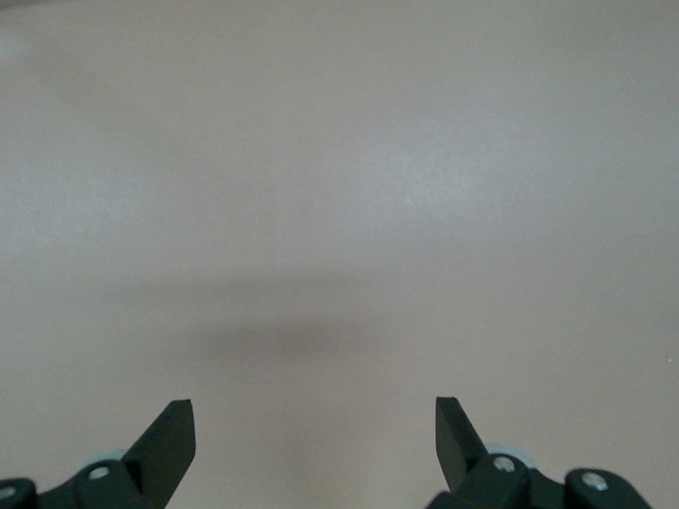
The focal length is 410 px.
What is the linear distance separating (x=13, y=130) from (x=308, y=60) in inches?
18.43

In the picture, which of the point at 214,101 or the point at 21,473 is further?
the point at 21,473

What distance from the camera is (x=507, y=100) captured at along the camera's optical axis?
1.890ft

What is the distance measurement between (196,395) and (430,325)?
1.257 feet

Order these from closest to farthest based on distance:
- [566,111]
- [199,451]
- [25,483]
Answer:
[25,483], [566,111], [199,451]

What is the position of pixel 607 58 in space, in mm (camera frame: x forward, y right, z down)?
(561, 366, -273)

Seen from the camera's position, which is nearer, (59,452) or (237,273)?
(237,273)

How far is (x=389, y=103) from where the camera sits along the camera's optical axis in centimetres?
58.7

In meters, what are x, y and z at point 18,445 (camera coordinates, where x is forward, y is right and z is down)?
(0.676, -0.537, 0.315)

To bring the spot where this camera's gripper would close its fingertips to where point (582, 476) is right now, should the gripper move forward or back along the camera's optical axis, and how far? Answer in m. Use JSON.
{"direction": "back", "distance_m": 0.065}

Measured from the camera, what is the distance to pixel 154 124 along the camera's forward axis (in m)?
0.613

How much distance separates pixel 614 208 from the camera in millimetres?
581

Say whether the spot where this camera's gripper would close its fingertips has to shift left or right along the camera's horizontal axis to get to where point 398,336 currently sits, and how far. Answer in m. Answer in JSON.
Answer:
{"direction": "right", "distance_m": 0.095}

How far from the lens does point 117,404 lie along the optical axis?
0.660 metres

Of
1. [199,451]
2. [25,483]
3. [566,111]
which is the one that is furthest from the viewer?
[199,451]

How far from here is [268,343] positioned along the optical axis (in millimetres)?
635

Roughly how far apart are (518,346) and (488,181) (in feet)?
0.812

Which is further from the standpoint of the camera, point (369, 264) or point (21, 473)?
point (21, 473)

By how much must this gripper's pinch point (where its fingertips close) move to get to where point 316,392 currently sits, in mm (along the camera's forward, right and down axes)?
(473, -29, 153)

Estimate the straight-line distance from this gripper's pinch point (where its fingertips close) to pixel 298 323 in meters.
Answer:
0.470

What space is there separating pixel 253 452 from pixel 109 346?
28.5 cm

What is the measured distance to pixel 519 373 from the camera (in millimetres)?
613

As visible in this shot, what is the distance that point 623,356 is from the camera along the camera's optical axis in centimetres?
60.0

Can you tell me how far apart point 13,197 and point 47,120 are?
134 mm

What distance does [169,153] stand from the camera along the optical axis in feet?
2.020

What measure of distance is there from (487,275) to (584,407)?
0.250 meters

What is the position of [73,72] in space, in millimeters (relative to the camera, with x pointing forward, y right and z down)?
(613, -405, -277)
